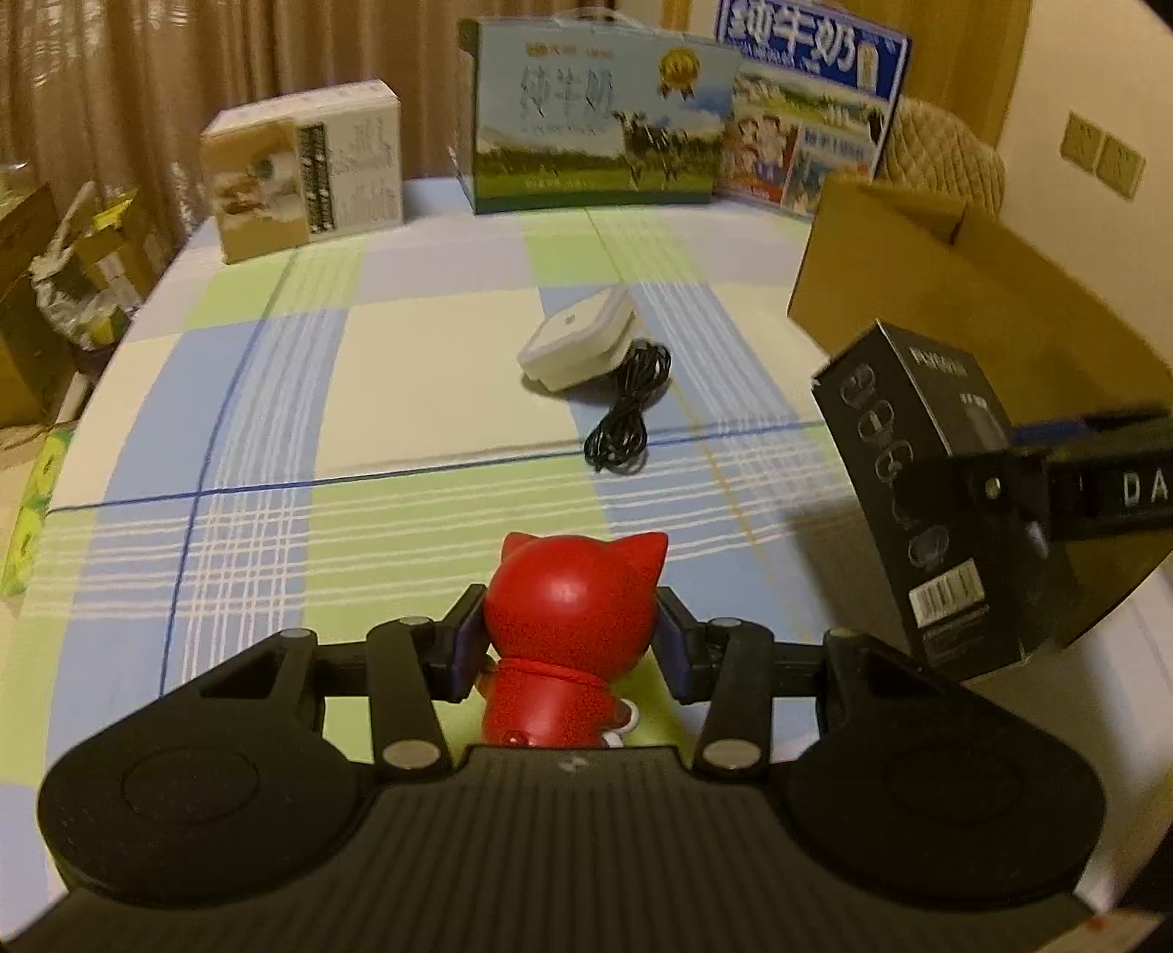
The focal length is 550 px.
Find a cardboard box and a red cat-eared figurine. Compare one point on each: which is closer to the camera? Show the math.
Cardboard box: at (303, 166), depth ≈ 38.3 cm
Red cat-eared figurine: at (568, 603), depth ≈ 12.2 cm
Comparison: 12.2 < 38.3
Closer to the camera: red cat-eared figurine
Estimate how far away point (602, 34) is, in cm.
38.5
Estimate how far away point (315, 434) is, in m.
0.288
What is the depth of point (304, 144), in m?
0.370
